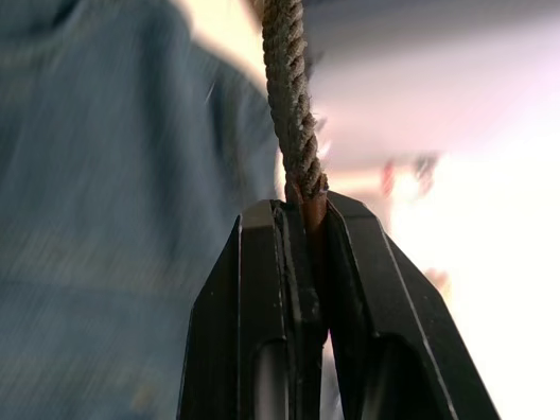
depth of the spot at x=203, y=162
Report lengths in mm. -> I'd say 244 millimeters.
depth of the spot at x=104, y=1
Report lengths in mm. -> I'd say 174 millimeters.
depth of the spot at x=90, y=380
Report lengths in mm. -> I'd say 142 millimeters.
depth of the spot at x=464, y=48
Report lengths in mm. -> I'd say 824 millimeters.
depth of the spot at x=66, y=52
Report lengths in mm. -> I'd say 150 millimeters.
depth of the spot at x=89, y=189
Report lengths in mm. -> I'd say 154 millimeters.
